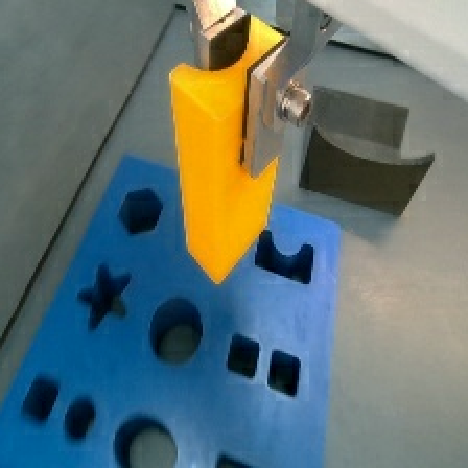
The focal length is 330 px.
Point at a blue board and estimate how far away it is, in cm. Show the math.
Location: (103, 366)
Opposite edges: (48, 311), (331, 334)
Size in pixels = √((331 − 48)² + (334 − 311)²) = 284 px
Physical size ≈ 23.2 cm
Depth = focal length × physical size ÷ size in pixels = 330 × 23.2 ÷ 284 = 27.0 cm
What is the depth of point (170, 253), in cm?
29.5
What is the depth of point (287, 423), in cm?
23.3
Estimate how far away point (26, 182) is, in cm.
30.9
